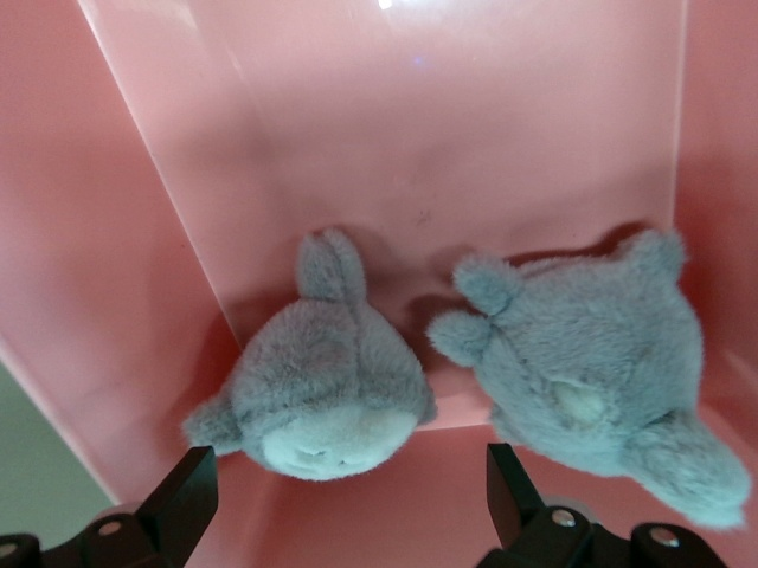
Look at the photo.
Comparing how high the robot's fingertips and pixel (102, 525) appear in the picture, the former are higher.
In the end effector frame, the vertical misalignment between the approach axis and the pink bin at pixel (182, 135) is 12.0 cm up.
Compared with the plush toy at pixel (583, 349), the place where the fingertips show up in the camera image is lower.
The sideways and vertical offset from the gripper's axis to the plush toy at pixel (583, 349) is 8.3 cm to the right and 3.7 cm up.
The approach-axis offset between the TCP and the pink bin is 4.8 cm.
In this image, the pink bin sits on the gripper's left.
